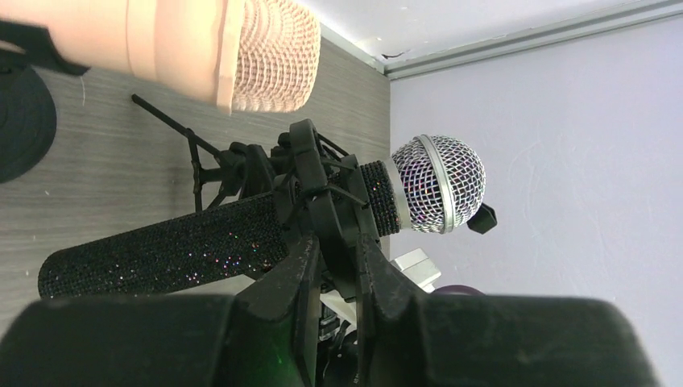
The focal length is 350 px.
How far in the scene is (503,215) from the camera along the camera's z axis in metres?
0.636

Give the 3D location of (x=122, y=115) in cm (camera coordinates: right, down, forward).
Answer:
(-20.4, -7.4, 32.0)

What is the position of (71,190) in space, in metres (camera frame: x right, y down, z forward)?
(-0.226, -0.004, 0.288)

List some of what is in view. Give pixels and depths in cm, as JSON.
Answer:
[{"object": "peach-beige microphone", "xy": [217, 44], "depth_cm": 11.0}, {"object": "black clip", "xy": [310, 173], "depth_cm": 16.0}, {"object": "black microphone", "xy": [161, 258], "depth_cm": 17.7}]

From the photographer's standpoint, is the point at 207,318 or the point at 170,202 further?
the point at 170,202

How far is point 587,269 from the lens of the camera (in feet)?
1.838

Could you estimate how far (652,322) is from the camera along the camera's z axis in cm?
51.2

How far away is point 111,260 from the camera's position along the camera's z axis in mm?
174

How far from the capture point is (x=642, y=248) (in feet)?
1.714

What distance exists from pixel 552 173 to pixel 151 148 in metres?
0.605

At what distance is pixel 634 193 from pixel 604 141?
0.091 metres

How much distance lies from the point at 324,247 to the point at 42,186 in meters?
0.261

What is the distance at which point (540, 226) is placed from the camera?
0.601 m

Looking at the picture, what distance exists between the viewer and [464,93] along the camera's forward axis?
0.685m

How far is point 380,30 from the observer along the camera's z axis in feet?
2.007

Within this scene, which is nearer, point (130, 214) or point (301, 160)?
point (301, 160)

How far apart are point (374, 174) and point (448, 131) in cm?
56.7

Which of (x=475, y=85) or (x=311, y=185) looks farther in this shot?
(x=475, y=85)
